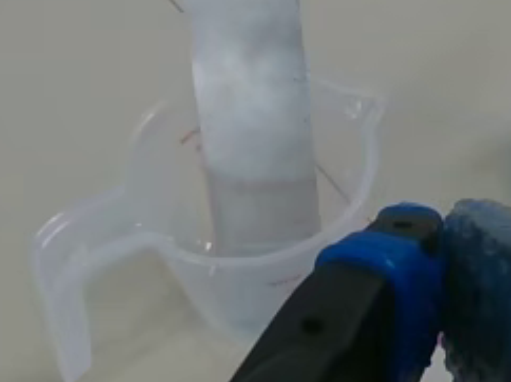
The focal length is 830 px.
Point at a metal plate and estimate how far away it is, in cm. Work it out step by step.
Position in the image: (252, 121)
Edge pixels: (195, 96), (308, 82)
Span in the image = √((308 - 195)² + (96 - 82)²) = 114 px
Actual span ≈ 4.4 cm
Depth = focal length · actual span / span in the image = 830 · 4.4 / 114 = 32.0 cm
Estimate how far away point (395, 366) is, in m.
0.111
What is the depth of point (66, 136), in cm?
42.3
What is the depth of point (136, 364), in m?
0.349
